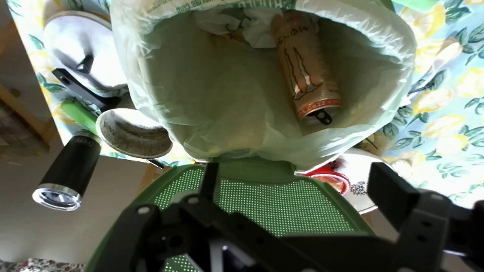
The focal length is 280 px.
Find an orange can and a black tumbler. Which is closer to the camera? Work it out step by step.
Orange can: at (306, 64), depth ≈ 35.8 cm
Black tumbler: at (68, 170), depth ≈ 61.5 cm
Compare the depths: 35.8 < 61.5
Closer to the camera: orange can
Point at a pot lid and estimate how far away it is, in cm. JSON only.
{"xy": [85, 45], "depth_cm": 48.2}
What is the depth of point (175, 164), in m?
0.783
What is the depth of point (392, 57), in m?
0.273
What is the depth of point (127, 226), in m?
0.098
